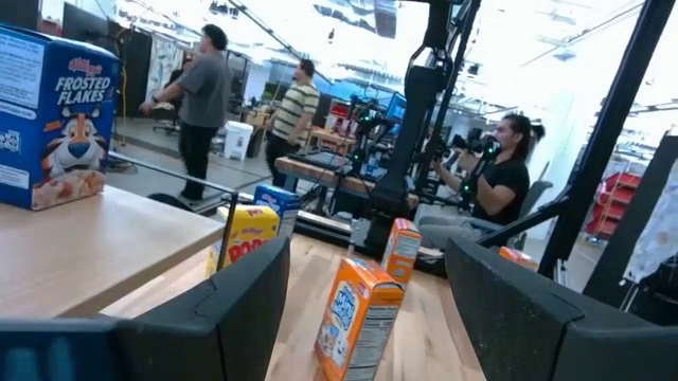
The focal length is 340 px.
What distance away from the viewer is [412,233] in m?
0.566

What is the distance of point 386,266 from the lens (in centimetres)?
58.5

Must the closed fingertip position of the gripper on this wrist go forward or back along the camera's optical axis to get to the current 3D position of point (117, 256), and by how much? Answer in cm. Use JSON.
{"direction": "forward", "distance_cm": 11.2}

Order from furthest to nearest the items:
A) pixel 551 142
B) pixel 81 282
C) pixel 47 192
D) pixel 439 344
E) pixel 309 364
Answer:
1. pixel 551 142
2. pixel 439 344
3. pixel 309 364
4. pixel 47 192
5. pixel 81 282

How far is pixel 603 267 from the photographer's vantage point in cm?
234.4

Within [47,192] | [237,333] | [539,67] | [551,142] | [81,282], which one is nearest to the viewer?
[237,333]

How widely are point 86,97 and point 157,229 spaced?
0.381ft

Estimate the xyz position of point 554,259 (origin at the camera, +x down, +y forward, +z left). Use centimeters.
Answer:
(13.9, 71.2, -44.7)

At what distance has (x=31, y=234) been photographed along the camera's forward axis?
0.719ft

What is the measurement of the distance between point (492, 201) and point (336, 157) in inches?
39.53

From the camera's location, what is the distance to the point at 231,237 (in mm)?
428

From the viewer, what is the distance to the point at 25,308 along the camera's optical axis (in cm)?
15.8

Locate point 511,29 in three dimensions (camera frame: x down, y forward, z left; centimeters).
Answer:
(-204.3, 422.3, -211.0)

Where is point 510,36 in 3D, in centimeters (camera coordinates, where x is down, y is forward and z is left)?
(-196.1, 424.7, -210.8)

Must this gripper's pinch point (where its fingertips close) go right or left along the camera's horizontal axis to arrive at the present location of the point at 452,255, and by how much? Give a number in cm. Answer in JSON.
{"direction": "right", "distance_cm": 2.3}

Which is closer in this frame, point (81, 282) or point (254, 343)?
point (254, 343)

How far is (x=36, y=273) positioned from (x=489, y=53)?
16.505ft

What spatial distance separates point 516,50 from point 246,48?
3582mm

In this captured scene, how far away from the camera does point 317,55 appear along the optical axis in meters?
4.670

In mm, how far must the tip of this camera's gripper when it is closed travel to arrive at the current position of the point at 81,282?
175

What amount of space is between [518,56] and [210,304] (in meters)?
5.136

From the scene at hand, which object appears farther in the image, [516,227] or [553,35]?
[553,35]

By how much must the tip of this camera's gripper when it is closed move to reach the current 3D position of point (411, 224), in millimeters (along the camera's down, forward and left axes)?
(37, 501, -115)

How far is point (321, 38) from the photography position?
4.609 meters

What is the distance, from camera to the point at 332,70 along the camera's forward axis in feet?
15.369

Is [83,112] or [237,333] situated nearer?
[237,333]

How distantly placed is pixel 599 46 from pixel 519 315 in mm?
5187
